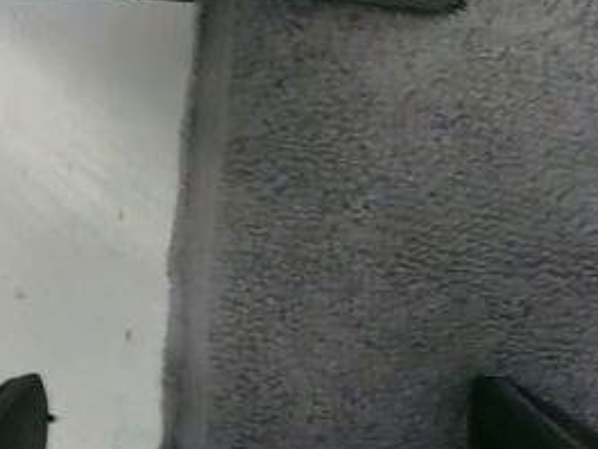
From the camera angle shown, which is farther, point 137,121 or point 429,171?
point 137,121

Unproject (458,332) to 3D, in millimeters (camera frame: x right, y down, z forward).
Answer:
(25, 17, 143)

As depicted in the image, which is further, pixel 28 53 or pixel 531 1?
pixel 28 53

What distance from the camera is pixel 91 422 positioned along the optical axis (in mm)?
246

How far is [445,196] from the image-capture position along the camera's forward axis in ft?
0.459

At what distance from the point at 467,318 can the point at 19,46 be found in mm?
164

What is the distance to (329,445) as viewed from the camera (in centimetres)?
14.6

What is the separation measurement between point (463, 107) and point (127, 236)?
0.127 m

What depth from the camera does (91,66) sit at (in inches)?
9.59

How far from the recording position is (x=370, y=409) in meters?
0.144

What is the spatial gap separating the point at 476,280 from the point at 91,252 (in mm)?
134

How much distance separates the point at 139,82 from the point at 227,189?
0.352 feet

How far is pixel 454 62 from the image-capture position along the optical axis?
13.9 cm

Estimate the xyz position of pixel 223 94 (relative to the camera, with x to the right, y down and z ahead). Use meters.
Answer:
(-0.012, -0.020, 0.141)

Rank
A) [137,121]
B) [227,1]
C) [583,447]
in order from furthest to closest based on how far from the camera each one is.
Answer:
[137,121] → [227,1] → [583,447]

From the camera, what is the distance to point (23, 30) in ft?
0.819

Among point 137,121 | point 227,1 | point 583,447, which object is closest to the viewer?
point 583,447

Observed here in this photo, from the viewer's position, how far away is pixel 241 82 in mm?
139

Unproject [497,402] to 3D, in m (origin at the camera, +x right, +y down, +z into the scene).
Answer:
(0.030, 0.027, 0.136)

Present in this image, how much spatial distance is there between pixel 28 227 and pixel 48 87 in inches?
1.56

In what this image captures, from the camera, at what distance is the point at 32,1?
248 mm
